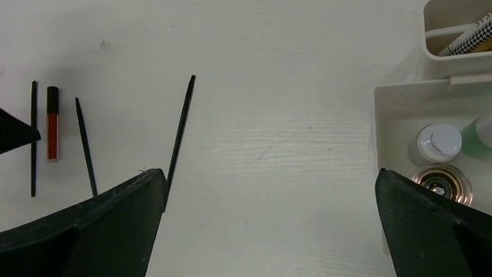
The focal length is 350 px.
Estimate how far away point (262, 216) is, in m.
0.365
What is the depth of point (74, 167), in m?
0.453
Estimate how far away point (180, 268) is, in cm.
38.4
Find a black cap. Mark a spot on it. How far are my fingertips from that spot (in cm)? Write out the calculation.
Where the fingertips would meet: at (268, 174), depth ≈ 14.9 cm
Black cap: at (51, 90), depth ≈ 47.4 cm
Ahead = object depth - fingertip depth = 47.4 - 14.9 = 32.5 cm
Right of the fingertips ≈ -29.4 cm
Down from the fingertips ≈ -6.7 cm
Distance = √(ahead² + right² + down²) = √(32.5² + (-29.4)² + (-6.7)²) = 44.3 cm
